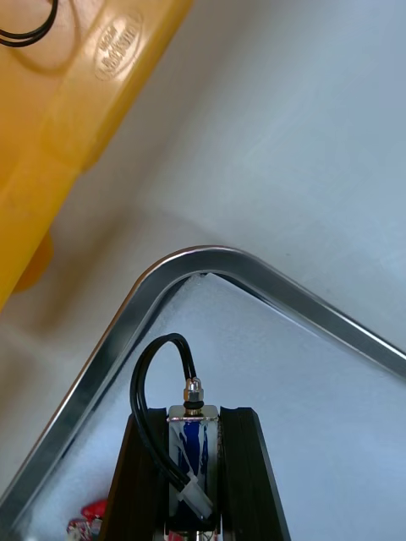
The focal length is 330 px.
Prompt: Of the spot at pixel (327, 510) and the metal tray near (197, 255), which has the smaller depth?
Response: The metal tray near (197, 255) is nearer the lens.

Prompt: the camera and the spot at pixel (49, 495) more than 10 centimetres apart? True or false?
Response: true

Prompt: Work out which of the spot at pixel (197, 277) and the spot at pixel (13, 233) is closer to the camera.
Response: Going with the spot at pixel (13, 233).

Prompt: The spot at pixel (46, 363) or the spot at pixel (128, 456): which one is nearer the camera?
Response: Going with the spot at pixel (128, 456).

